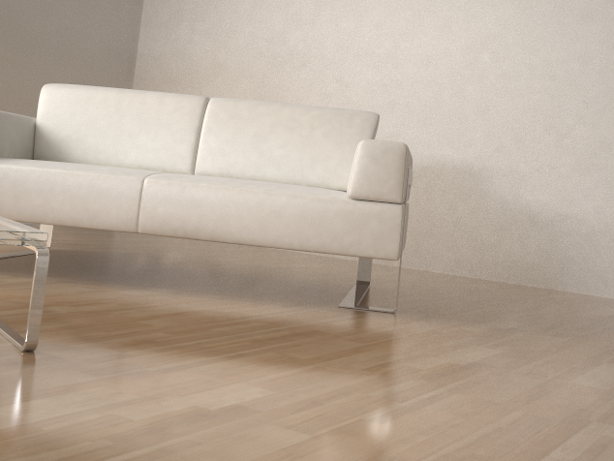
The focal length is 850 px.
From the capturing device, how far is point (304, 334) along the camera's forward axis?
2.40m

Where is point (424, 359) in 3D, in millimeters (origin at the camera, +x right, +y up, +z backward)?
(298, -321, -2197)

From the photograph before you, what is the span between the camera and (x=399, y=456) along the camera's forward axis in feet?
4.58

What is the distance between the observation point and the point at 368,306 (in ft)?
10.1

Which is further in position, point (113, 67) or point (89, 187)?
point (113, 67)

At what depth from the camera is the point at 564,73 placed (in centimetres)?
426

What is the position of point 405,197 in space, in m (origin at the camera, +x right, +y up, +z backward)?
(0.34, 0.11, -2.92)

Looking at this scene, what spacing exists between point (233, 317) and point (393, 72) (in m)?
2.59

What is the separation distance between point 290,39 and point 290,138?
74.3 inches

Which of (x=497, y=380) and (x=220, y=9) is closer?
(x=497, y=380)

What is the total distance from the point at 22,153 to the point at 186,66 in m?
2.28

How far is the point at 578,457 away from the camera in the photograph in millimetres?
1470

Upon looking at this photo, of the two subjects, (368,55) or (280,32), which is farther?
(280,32)

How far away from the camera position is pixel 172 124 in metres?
3.55

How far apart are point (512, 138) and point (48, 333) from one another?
2941 millimetres

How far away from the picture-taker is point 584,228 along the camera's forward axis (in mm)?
4212

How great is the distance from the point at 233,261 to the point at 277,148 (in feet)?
3.11

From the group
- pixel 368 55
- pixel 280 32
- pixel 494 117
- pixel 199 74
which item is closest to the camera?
pixel 494 117

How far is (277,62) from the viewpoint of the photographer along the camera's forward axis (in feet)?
17.2

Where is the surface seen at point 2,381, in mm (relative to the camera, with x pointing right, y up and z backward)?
(-553, -267, -1649)

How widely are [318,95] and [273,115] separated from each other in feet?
5.26

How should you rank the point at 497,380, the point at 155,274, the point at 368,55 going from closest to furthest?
the point at 497,380 < the point at 155,274 < the point at 368,55

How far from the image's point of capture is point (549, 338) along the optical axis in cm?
272
